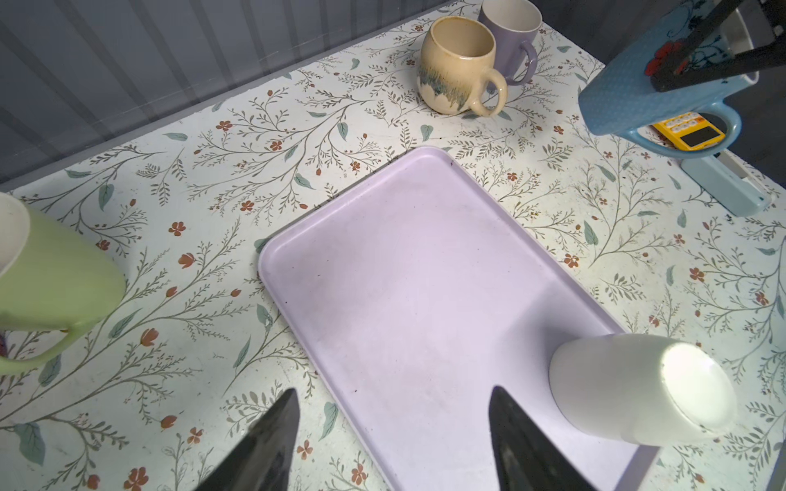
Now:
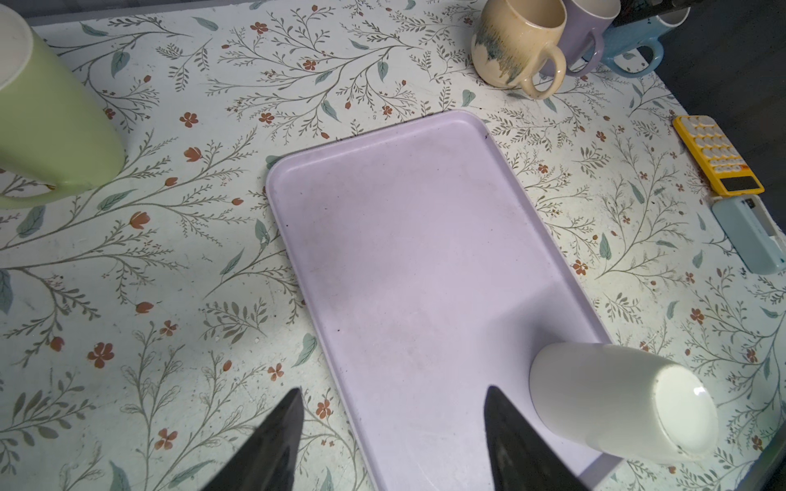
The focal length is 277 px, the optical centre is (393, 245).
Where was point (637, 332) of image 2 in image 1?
[643, 308]
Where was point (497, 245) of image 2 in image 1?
[486, 262]
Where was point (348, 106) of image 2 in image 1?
[318, 172]
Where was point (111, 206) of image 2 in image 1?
[120, 331]
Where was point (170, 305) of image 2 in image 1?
[193, 411]
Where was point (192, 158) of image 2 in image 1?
[186, 263]
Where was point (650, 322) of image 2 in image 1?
[653, 294]
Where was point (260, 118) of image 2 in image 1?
[241, 208]
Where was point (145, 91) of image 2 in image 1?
[133, 214]
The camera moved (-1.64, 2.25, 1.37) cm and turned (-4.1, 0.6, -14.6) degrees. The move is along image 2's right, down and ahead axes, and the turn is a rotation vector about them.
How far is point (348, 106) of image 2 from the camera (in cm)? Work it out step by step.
Match in image 1: (318, 172)
Lens distortion: small, but non-square pixels can throw off triangulation
Depth ≈ 33.0 cm
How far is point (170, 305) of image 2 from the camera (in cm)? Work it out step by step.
Match in image 1: (193, 411)
Lens distortion: small, but non-square pixels can throw off triangulation
Depth ≈ 23.2 cm
